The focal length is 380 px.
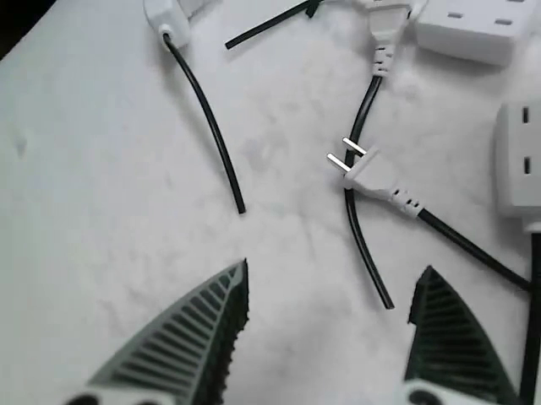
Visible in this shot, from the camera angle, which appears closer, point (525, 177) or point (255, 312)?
point (525, 177)

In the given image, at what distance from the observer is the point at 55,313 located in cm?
23.8

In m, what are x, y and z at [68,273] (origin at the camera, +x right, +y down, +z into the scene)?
(-0.121, 0.047, 0.241)

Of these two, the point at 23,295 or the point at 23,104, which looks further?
the point at 23,104

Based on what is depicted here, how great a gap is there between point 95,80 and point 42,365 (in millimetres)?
186

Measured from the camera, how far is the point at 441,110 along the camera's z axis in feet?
0.586

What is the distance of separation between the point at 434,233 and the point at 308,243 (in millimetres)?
56

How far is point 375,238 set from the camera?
0.585 feet

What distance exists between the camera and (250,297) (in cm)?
19.4

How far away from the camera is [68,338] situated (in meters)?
0.231

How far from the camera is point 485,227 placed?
16.4cm

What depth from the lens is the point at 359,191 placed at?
181 millimetres

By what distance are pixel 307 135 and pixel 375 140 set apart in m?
0.035

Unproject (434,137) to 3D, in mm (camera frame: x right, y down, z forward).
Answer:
(79, -28, 178)

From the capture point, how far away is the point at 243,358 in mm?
189

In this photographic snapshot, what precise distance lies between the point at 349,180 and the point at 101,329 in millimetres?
164

